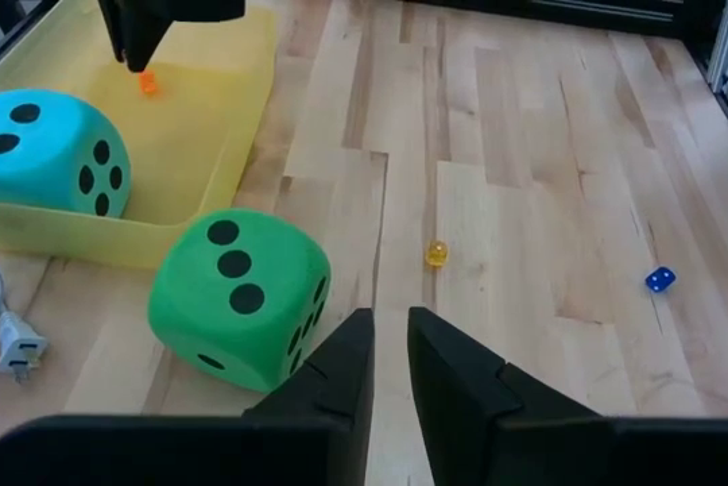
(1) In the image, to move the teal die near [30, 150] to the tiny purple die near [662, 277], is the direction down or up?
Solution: Down.
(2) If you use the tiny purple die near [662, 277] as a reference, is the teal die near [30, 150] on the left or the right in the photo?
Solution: Left.
